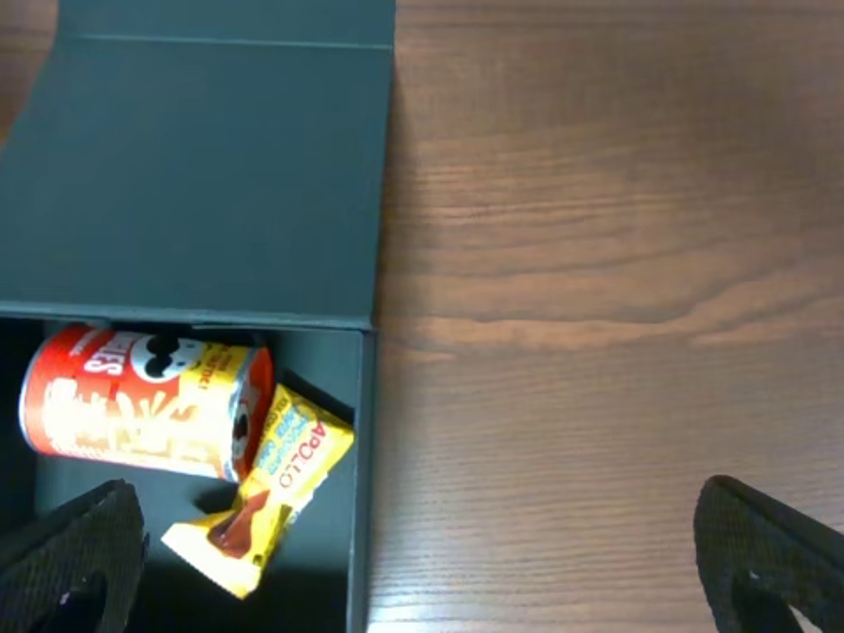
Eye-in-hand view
**Question:** From the camera's view, which way would the lid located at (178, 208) have to be slid to move it toward the gripper, left or right?
**Answer:** right

**Question:** If a printed copy of the photo were rotated by 180 degrees once, where would the lid be, left or right?
**Answer:** right

